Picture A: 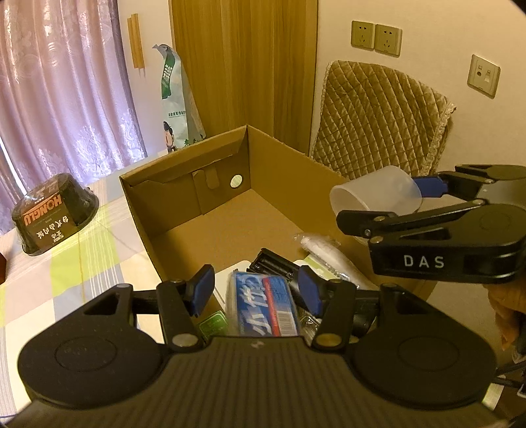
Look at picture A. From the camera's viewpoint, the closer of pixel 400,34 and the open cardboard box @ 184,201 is the open cardboard box @ 184,201.
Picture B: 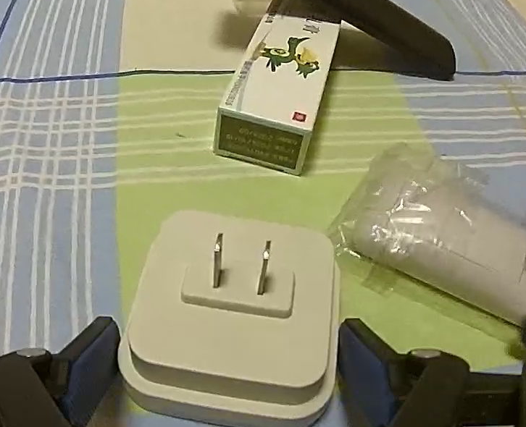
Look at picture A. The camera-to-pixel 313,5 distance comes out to 23 inches.
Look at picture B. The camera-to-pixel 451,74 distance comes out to 11 inches.
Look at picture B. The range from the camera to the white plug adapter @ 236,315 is 6 inches.
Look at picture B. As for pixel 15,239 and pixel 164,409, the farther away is pixel 15,239.
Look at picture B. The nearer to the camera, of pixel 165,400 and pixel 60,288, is pixel 165,400.
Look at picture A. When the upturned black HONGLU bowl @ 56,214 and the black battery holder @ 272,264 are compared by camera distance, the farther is the upturned black HONGLU bowl.
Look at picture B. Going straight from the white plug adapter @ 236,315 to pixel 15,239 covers 4 inches.
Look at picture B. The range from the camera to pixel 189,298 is 6 inches.
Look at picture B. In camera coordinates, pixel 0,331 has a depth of 6 inches.
